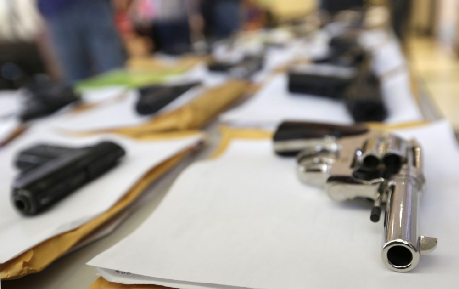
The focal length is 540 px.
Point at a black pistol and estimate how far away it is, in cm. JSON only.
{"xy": [58, 172], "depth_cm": 45.1}
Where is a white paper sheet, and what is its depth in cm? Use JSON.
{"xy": [316, 106], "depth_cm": 62.5}
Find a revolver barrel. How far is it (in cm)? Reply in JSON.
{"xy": [404, 218], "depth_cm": 33.6}
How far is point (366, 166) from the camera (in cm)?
40.2
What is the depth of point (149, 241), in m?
0.38
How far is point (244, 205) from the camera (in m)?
0.41
